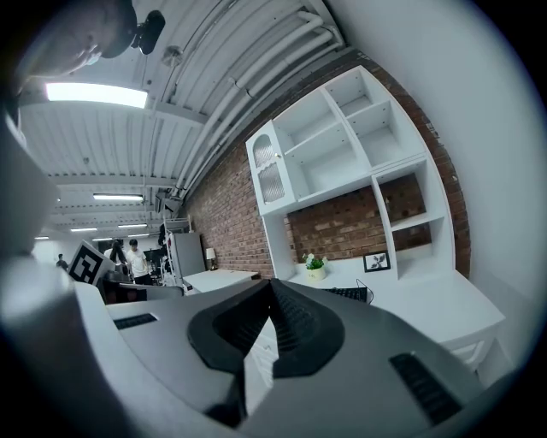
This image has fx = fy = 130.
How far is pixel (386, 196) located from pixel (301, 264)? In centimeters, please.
about 77.5 centimeters
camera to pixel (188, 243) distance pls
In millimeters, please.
about 2209 millimeters
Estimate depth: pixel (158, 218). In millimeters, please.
about 3573 millimeters
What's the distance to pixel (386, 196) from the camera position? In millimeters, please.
about 651 millimeters
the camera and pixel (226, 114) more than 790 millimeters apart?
yes
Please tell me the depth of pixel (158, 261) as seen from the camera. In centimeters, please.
about 298.7 centimeters
